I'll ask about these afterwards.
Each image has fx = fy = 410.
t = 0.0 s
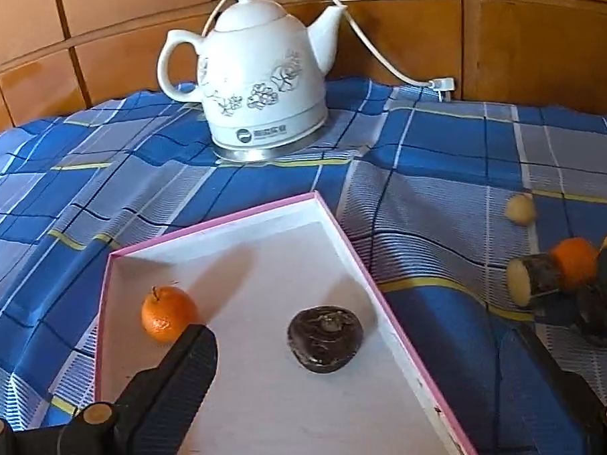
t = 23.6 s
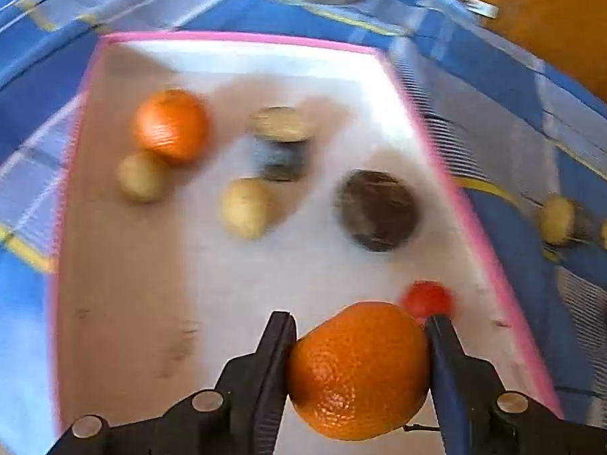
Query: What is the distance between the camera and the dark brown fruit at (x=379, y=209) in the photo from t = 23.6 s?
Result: 19.5 cm
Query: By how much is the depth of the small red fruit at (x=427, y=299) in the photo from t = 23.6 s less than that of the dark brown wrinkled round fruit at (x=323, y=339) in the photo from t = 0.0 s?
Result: 5.4 cm
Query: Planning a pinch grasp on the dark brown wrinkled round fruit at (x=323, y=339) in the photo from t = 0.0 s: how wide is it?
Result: 4.4 cm
